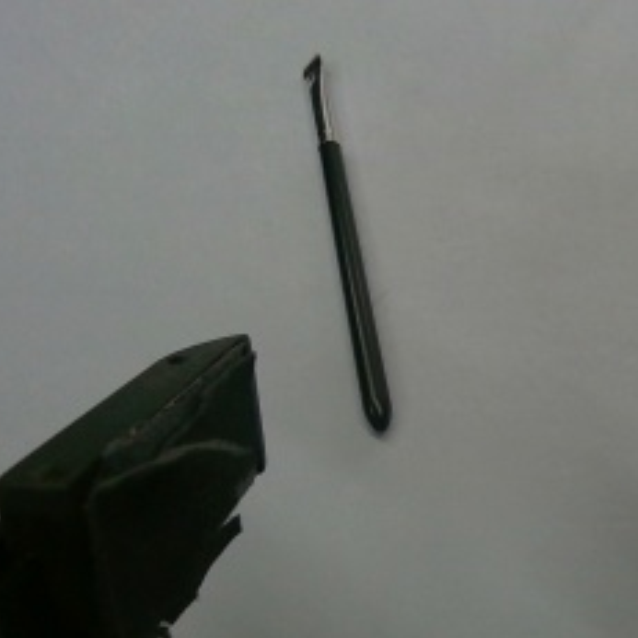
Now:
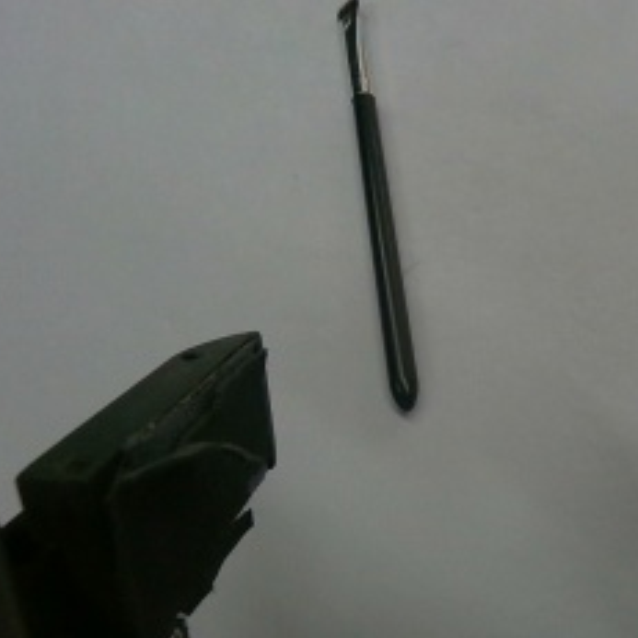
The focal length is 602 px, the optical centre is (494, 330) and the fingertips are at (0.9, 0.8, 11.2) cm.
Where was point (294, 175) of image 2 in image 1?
[265, 220]
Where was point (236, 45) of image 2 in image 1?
[208, 106]
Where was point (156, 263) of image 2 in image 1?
[135, 311]
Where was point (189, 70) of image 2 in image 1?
[164, 132]
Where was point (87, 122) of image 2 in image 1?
[69, 187]
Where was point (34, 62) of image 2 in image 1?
[21, 137]
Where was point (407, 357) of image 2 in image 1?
[379, 380]
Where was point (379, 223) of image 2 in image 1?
[348, 257]
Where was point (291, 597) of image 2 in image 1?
[272, 617]
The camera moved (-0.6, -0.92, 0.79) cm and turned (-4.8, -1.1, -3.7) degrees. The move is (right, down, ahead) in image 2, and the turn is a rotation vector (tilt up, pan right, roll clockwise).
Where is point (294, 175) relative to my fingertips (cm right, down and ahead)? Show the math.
Match in image 1: (265, 220)
Lens distortion: small
Without the rotation = (265, 220) rotated by (4.8, 1.1, 3.7) degrees = (283, 153)
Shift in y = 153 - 175 = -22 px
Pixels from centre = 153 - 330 = -177 px
Depth = (focal length * move down - pixels from centre * move ahead) / shift = (602 * (-0.92) - (-177) * 0.79) / (-22) = (-553.84 - (-139.83)) / (-22) = -414.01 / (-22) = 18.8 cm
Right of the camera = (x - centre x) * depth / focal length = (294 - 494) * 18.8 / 602 = -6.2 cm
Down from the camera = (y - centre y) * depth / focal length = (175 - 330) * 18.8 / 602 = -4.8 cm
Offset = (right, down, depth) - fingertips = (-6.2, -4.8, 18.8) - (0.9, 0.8, 11.2) = (-7.1, -5.6, 7.6) cm
Between the fingers? no
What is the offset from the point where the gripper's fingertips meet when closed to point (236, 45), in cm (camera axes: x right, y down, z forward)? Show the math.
Match in image 1: (208, 106)
Lens distortion: small
Without the rotation = (208, 106) rotated by (4.8, 1.1, 3.7) degrees = (229, 30)
Shift in y = 30 - 45 = -15 px
Pixels from centre = 30 - 330 = -300 px
Depth = (focal length * move down - pixels from centre * move ahead) / shift = (602 * (-0.92) - (-300) * 0.79) / (-15) = (-553.84 - (-237)) / (-15) = -316.84 / (-15) = 21.1 cm
Right of the camera ~ -9.2 cm
Down from the camera ~ -10.1 cm
Offset = (right, down, depth) - fingertips = (-9.2, -10.1, 21.1) - (0.9, 0.8, 11.2) = (-10.1, -10.9, 9.9) cm
Between the fingers? no
